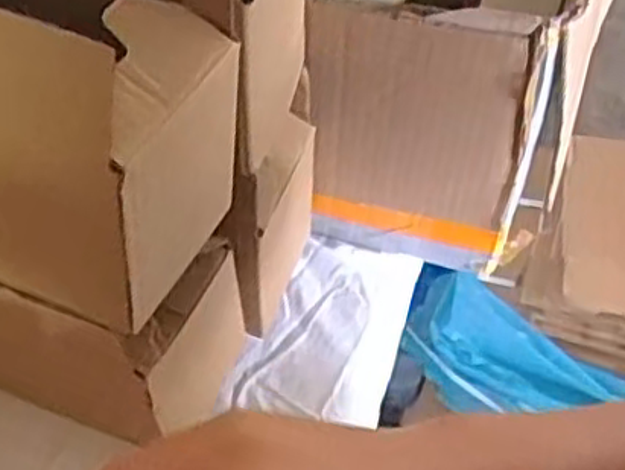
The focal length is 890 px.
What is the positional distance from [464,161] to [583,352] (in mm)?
376

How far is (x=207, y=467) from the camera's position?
266 mm

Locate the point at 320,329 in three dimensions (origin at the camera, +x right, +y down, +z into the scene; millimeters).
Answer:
(5, 64, 615)

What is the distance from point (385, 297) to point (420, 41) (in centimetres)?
20.9

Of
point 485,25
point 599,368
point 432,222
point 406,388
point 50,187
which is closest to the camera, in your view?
point 50,187

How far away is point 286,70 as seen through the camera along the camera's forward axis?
1.767 ft

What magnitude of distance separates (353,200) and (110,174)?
1.036 ft

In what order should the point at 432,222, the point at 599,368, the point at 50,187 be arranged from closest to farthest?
the point at 50,187
the point at 432,222
the point at 599,368

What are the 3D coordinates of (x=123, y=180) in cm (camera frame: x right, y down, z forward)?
(-7.1, -2.1, 33.4)

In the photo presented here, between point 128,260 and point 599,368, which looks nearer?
point 128,260

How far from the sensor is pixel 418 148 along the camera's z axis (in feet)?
1.898

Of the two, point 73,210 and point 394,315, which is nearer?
point 73,210

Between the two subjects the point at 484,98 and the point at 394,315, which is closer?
the point at 484,98

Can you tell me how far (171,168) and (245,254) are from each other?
0.518 ft

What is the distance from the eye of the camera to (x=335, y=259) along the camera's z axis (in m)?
0.655

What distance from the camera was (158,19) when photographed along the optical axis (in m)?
0.363

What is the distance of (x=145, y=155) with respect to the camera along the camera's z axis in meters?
0.339

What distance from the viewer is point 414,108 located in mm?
553

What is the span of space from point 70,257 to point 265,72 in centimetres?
21.0

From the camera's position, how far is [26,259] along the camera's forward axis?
1.299 ft

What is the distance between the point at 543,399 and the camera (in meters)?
0.915

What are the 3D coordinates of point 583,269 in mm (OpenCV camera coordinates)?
(253, 32, 867)

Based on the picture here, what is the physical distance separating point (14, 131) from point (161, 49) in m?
0.069
